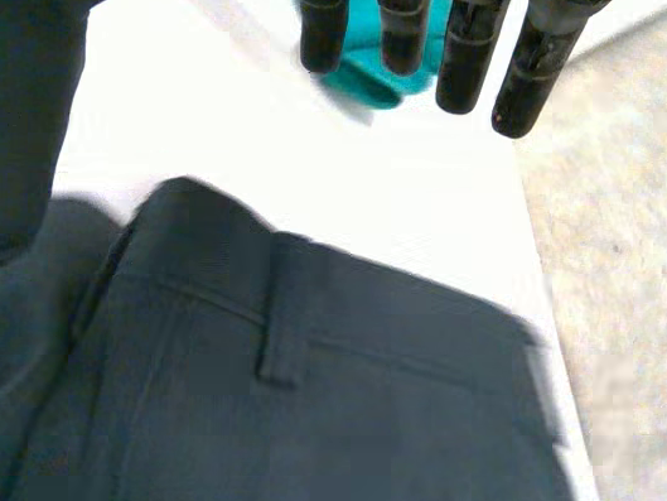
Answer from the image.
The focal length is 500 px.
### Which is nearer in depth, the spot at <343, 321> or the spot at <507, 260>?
the spot at <343, 321>

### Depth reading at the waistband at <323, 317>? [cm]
approx. 29 centimeters

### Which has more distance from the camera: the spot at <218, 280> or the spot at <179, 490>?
the spot at <218, 280>

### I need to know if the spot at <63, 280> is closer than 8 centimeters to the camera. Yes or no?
no

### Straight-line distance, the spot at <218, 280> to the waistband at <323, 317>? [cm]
approx. 8 centimeters

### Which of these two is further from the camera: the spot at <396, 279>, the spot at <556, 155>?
the spot at <556, 155>

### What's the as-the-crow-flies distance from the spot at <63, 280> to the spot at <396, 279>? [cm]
approx. 24 centimeters

